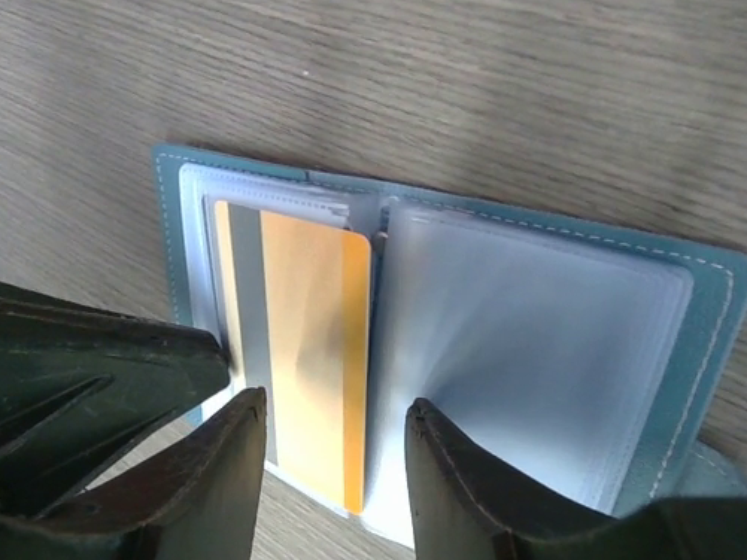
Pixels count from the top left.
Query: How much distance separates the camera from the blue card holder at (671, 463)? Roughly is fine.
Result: 125 mm
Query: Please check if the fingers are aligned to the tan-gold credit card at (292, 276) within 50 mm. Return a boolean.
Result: true
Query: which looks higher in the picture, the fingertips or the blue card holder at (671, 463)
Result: the fingertips
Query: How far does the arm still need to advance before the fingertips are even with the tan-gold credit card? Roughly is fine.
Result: 27 mm
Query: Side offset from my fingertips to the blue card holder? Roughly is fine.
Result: 73 mm right
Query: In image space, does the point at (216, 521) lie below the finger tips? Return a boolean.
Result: true
